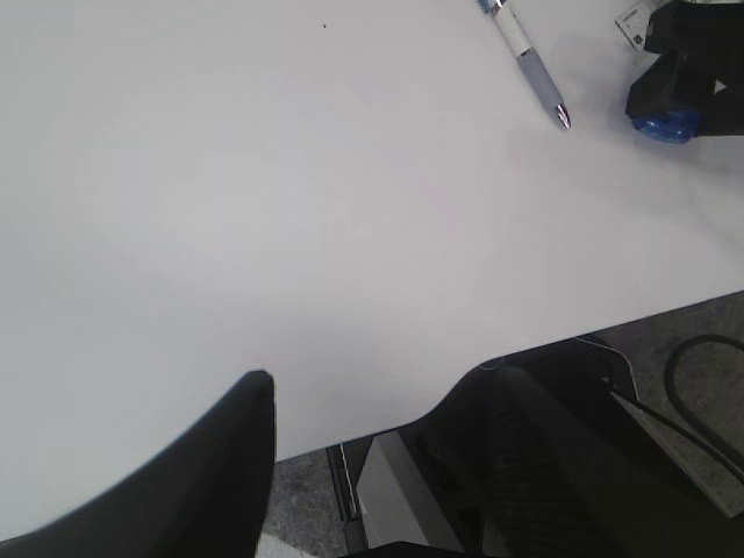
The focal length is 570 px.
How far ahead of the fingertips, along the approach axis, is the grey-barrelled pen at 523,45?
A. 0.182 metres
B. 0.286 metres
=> B. 0.286 metres
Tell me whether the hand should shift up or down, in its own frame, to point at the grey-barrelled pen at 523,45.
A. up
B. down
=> A. up
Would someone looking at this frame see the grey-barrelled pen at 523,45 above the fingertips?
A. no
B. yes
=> B. yes
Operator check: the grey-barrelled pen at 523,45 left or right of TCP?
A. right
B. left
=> A. right
